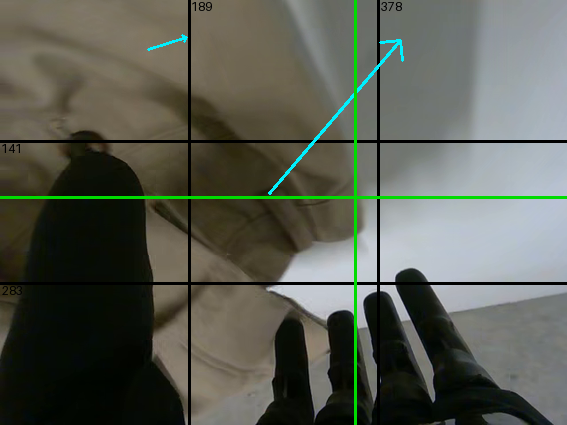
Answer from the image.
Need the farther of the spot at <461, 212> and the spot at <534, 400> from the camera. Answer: spot at <534, 400>
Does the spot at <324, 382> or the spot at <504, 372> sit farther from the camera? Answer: spot at <324, 382>
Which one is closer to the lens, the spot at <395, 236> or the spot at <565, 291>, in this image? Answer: spot at <395, 236>
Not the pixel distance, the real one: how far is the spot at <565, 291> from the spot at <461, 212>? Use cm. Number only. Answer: 27.2
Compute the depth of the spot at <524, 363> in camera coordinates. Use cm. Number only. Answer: 48.1
